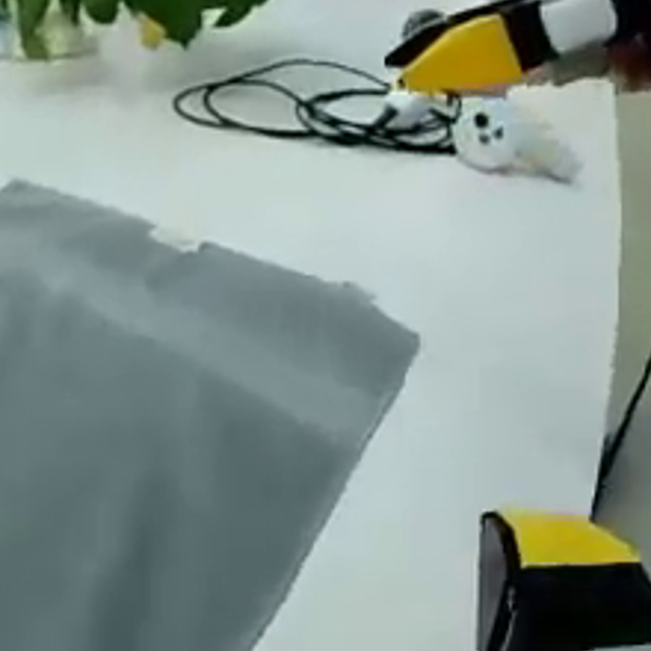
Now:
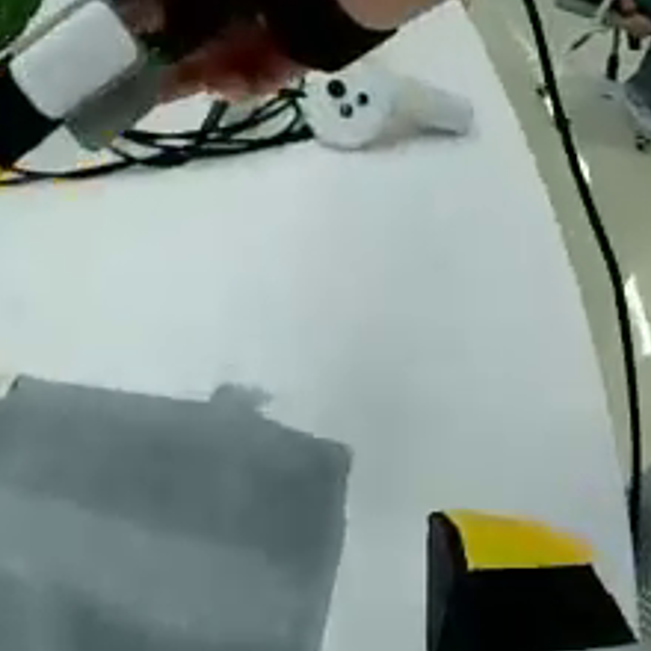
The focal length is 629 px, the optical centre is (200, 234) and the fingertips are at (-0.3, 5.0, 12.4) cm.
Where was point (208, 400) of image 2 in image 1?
[335, 287]
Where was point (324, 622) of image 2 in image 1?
[378, 423]
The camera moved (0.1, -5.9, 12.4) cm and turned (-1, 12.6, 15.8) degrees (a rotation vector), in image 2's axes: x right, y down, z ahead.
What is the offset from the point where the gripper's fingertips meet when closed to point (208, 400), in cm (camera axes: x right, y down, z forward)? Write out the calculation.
Match in image 1: (335, 287)
Lens distortion: small
Corrected for the turn = (335, 287) rotated by (1, -12.6, -15.8) degrees = (204, 256)
Parallax in y = 256 - 400 = -144 px
Pixels from centre = 256 - 234 = 22 px
Depth = (focal length * move down - pixels from centre * move ahead) / parallax = (629 * (-5.9) - 22 * 12.4) / (-144) = (-3711.1 - 272.8) / (-144) = -3983.9 / (-144) = 27.7 cm
Right of the camera ≈ 0.4 cm
Down from the camera ≈ 7.5 cm
Offset = (right, down, depth) - fingertips = (0.4, 7.5, 27.7) - (-0.3, 5.0, 12.4) = (0.7, 2.5, 15.3) cm
Would closing now pinch that exact spot? no
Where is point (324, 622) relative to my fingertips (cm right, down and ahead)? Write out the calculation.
Match in image 1: (378, 423)
Lens distortion: too large to triangulate
Estimated depth ≈ 18.2 cm
Right of the camera ≈ 4.2 cm
Down from the camera ≈ 13.3 cm
Offset = (right, down, depth) - fingertips = (4.2, 13.3, 18.2) - (-0.3, 5.0, 12.4) = (4.5, 8.3, 5.8) cm
Would closing now pinch that exact spot? no
